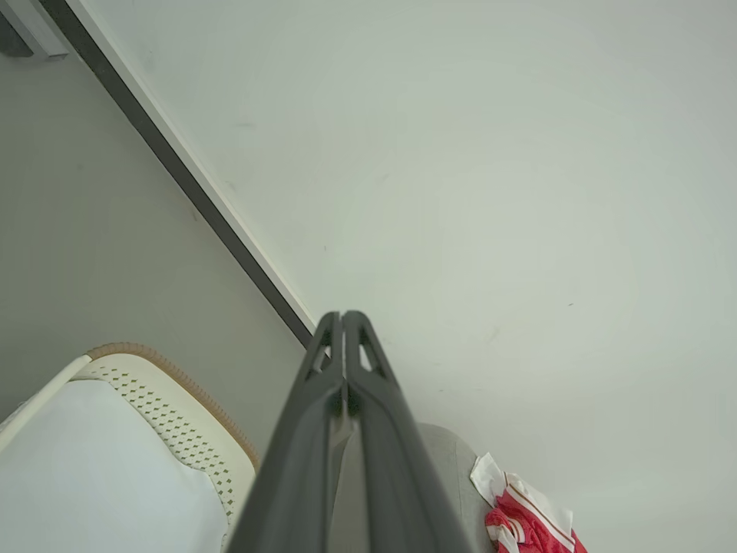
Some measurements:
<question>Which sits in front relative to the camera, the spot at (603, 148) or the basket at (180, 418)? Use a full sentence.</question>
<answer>Looking at the spot at (603, 148) and the basket at (180, 418), what sits nearer the lens is the basket at (180, 418).</answer>
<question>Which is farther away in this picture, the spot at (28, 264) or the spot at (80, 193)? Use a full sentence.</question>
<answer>Between the spot at (80, 193) and the spot at (28, 264), the one that lies farther from the camera is the spot at (80, 193).</answer>
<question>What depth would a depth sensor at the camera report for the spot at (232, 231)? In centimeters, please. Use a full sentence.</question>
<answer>From where the picture was taken, the spot at (232, 231) is about 77.8 centimetres away.</answer>
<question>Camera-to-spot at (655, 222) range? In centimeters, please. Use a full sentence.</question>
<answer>The spot at (655, 222) sits 69.6 centimetres from the camera.</answer>
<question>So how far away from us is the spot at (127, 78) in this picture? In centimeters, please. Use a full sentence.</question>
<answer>Seen from the camera, the spot at (127, 78) lies at a depth of 63.3 centimetres.</answer>
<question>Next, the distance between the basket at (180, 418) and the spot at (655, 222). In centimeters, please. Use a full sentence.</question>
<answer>The straight-line distance between the basket at (180, 418) and the spot at (655, 222) is 82.9 centimetres.</answer>
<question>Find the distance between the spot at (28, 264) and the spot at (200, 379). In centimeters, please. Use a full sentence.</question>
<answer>Measured point to point, the spot at (28, 264) and the spot at (200, 379) are 30.2 centimetres apart.</answer>
